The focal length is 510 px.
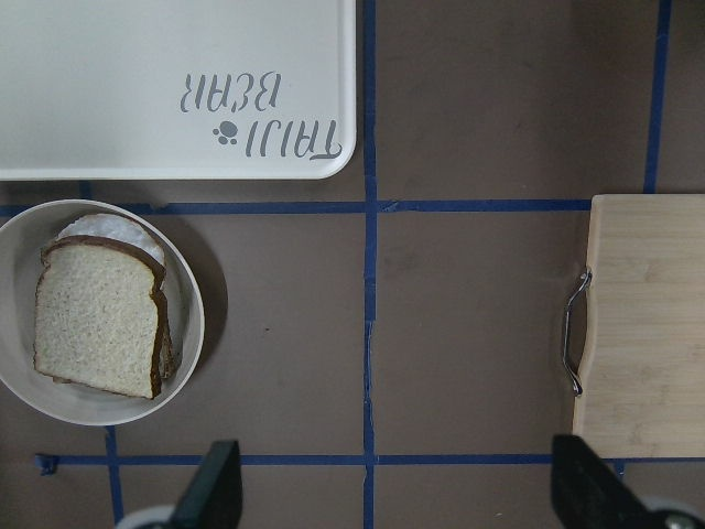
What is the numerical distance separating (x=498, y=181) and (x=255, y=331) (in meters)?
0.250

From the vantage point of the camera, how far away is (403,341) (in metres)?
0.462

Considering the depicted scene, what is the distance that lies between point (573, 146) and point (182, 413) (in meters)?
0.421

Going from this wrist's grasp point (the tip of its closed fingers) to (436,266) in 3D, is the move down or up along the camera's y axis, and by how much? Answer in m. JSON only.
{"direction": "up", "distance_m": 0.056}

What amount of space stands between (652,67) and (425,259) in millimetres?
241

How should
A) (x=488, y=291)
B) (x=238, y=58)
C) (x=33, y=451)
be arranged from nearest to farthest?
(x=238, y=58), (x=488, y=291), (x=33, y=451)

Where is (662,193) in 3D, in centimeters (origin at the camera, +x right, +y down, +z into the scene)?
(26.2, -6.1, 43.4)

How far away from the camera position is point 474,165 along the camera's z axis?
432 millimetres

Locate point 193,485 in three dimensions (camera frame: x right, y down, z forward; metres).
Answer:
(-0.038, 0.052, 0.121)

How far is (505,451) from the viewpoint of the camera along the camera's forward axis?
0.481m

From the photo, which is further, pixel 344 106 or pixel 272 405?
pixel 272 405

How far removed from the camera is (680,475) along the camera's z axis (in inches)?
19.02

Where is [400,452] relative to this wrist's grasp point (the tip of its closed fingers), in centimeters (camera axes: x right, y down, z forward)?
(3.1, 11.9, 32.3)

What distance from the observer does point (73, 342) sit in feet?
1.399

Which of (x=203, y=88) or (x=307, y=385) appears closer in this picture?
(x=203, y=88)

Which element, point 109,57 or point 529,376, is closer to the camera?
point 109,57

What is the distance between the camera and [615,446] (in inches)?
18.16

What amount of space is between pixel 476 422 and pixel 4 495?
1.513 feet

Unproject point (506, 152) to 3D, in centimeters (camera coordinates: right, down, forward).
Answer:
(12.7, -9.4, 43.0)

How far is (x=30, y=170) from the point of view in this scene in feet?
1.420

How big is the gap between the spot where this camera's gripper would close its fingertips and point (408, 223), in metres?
0.299

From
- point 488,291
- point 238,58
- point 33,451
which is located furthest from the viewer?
point 33,451

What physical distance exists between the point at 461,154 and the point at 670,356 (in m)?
0.254

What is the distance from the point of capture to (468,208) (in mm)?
439

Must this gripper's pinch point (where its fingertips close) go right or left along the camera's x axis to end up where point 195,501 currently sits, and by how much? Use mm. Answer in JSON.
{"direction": "left", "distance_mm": 47}

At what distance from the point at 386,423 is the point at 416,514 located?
100 millimetres

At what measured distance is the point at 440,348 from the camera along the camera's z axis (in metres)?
0.463
